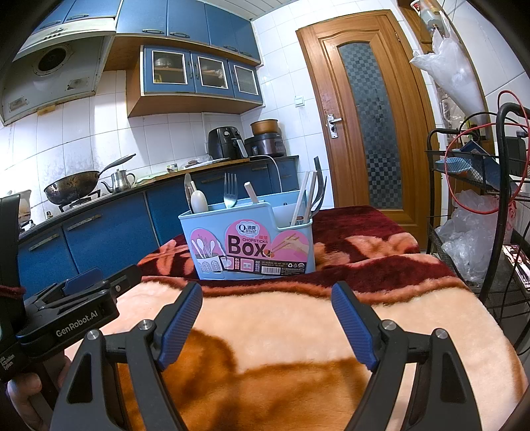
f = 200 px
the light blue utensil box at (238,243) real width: 12.5 cm
